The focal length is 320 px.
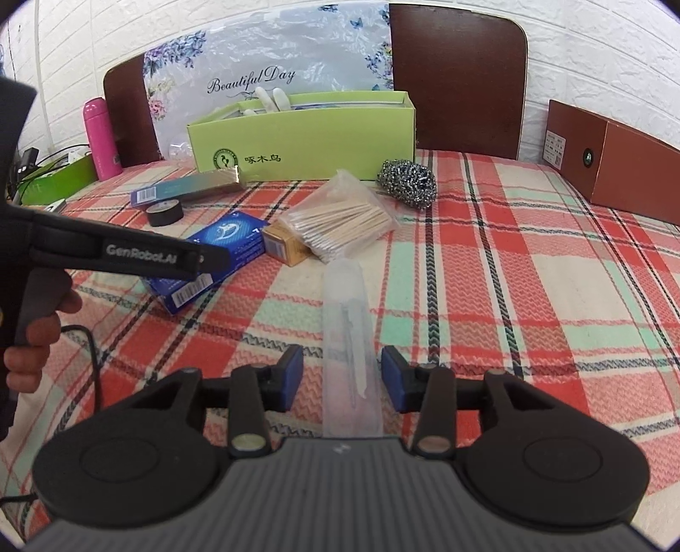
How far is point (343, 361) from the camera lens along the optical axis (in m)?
0.135

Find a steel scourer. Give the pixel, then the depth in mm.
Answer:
[408,183], 291 mm

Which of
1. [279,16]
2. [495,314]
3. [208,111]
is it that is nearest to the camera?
[495,314]

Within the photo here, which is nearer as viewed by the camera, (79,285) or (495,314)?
(495,314)

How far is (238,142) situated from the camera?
0.341 metres

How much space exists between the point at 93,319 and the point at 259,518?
24.5 centimetres

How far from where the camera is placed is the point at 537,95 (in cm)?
37.8

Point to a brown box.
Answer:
(612, 161)

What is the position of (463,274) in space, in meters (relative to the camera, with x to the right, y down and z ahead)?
(0.089, -0.001, 0.220)

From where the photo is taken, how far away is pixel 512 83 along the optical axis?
0.362m

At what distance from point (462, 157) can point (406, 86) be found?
0.140 metres

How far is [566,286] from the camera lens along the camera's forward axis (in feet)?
0.663

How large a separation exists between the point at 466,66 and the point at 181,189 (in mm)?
430

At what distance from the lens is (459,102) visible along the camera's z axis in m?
0.406

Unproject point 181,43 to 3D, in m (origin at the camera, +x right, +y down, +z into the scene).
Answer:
(-0.297, -0.430, 0.407)

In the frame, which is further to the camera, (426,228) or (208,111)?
(208,111)

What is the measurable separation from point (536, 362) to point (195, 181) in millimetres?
361

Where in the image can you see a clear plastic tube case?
[349,340]

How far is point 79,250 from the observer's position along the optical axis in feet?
0.296

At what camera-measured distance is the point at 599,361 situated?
0.144 metres
